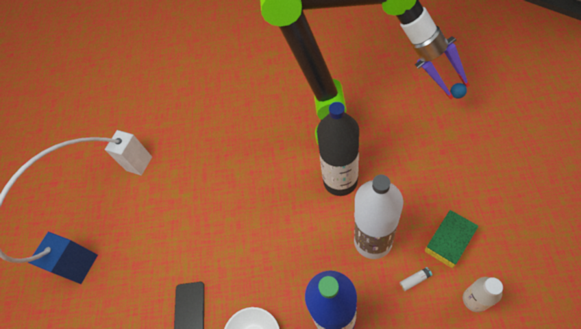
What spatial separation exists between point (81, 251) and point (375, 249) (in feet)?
2.246

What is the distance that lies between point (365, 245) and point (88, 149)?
2.786 feet

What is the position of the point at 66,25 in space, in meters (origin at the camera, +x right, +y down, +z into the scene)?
(-0.808, -0.503, 1.494)

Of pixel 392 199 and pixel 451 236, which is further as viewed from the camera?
pixel 451 236

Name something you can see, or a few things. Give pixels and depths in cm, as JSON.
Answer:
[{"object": "bottle", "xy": [331, 300], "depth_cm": 64.6}, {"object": "sponge", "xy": [451, 238], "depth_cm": 91.5}, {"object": "ball", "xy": [458, 90], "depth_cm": 97.0}]

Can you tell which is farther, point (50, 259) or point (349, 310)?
point (50, 259)

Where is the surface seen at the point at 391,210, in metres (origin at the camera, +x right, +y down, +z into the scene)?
(0.180, 0.081, 0.737)

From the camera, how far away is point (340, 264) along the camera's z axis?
955 mm

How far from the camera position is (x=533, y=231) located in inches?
36.83

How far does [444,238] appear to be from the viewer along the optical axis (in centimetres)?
91.8

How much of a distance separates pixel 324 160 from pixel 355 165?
0.075 m

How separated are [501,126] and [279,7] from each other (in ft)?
2.304

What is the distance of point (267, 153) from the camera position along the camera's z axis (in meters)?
1.124

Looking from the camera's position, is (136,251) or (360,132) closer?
(136,251)

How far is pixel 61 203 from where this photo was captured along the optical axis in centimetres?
113.2

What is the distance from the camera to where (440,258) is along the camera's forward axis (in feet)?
3.006

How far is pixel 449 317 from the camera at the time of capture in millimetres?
872

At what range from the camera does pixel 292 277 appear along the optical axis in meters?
0.955
